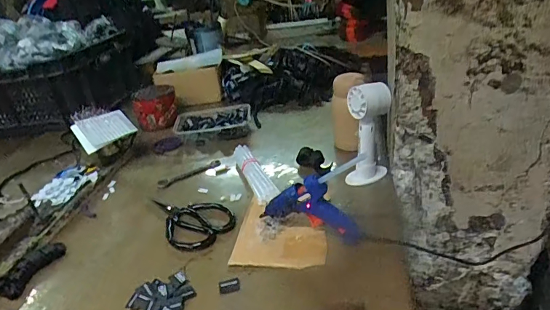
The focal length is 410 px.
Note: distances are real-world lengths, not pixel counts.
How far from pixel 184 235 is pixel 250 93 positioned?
21.86 inches

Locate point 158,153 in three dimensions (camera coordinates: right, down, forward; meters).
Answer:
(-0.254, -0.004, 0.883)

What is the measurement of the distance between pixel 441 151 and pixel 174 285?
0.40 m

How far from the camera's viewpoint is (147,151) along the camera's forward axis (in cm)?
87.6

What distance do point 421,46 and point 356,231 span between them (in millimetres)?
249

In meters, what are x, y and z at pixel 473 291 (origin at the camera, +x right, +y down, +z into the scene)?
(0.325, 0.223, 0.663)

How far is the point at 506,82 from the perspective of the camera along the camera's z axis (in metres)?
0.50

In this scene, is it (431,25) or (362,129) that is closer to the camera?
(431,25)

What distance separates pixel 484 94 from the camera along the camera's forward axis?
50.9 cm

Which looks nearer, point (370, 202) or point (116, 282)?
point (116, 282)

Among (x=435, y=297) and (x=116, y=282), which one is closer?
(x=116, y=282)

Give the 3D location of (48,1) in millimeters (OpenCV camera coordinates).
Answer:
(-751, -508, 1346)

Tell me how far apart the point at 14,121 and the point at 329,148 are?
882mm

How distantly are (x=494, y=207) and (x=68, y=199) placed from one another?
0.70 m

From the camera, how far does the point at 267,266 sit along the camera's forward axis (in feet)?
1.74

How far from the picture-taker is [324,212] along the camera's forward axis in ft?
1.75

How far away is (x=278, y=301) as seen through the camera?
0.48m

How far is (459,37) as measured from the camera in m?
0.48

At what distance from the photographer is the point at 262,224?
0.60m

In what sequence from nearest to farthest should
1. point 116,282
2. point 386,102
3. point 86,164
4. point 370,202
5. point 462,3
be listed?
point 462,3, point 116,282, point 386,102, point 370,202, point 86,164

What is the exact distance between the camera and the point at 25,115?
1102mm

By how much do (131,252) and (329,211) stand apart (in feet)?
0.97

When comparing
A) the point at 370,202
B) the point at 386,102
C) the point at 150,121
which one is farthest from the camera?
the point at 150,121
